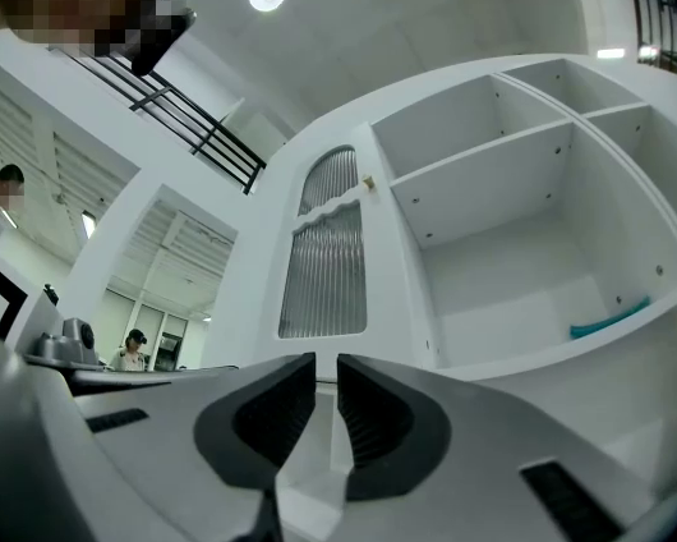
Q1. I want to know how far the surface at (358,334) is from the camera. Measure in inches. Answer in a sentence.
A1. The surface at (358,334) is at a depth of 9.5 in.

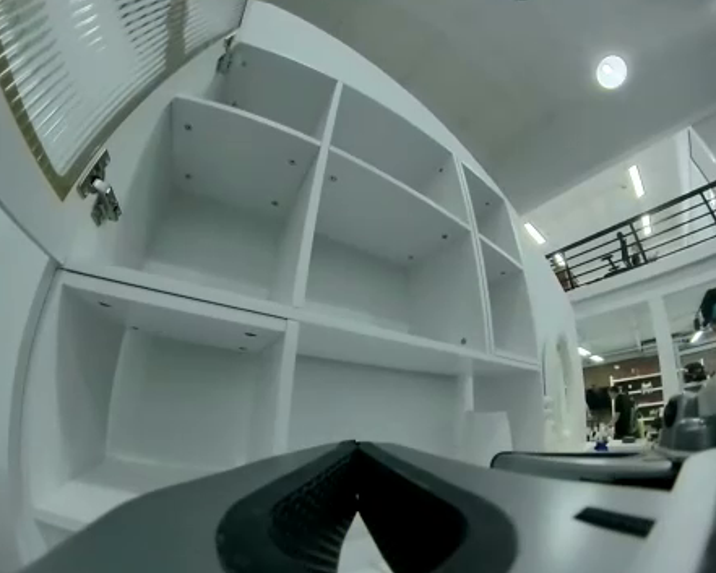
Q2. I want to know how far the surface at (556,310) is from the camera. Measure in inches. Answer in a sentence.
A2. The surface at (556,310) is at a depth of 60.6 in.

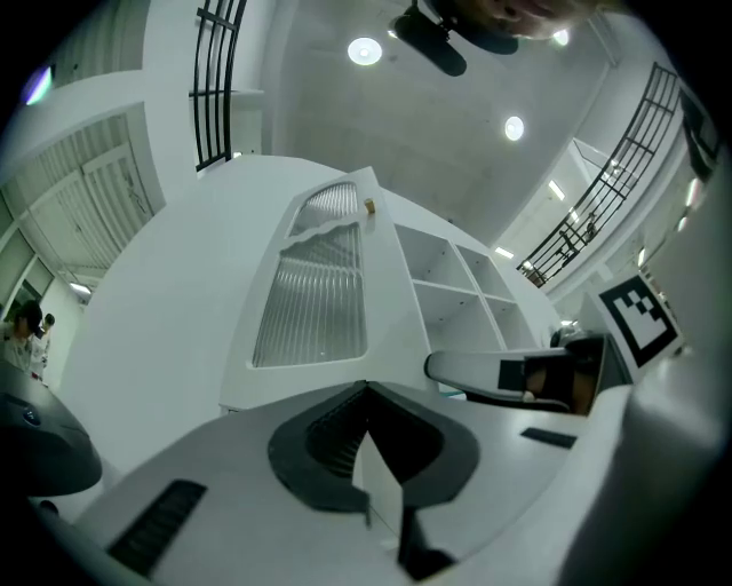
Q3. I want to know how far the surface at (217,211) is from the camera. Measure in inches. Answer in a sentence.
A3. The surface at (217,211) is at a depth of 31.9 in.

